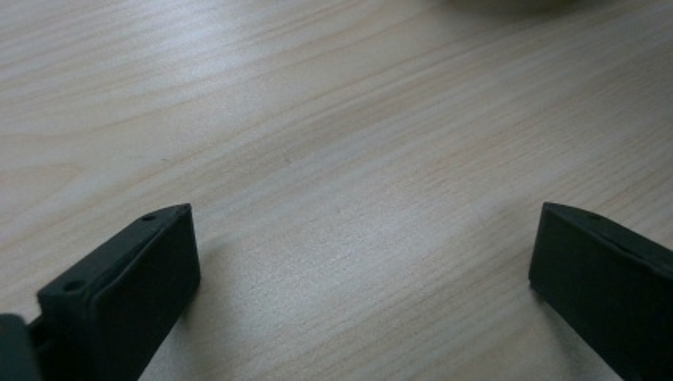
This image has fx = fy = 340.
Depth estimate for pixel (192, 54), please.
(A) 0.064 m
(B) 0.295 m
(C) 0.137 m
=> C
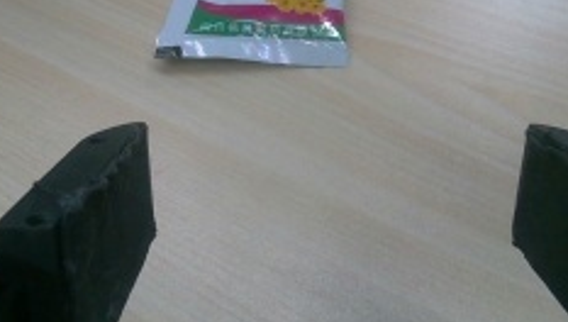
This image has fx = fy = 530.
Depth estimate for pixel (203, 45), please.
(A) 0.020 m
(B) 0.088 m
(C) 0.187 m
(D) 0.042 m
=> C
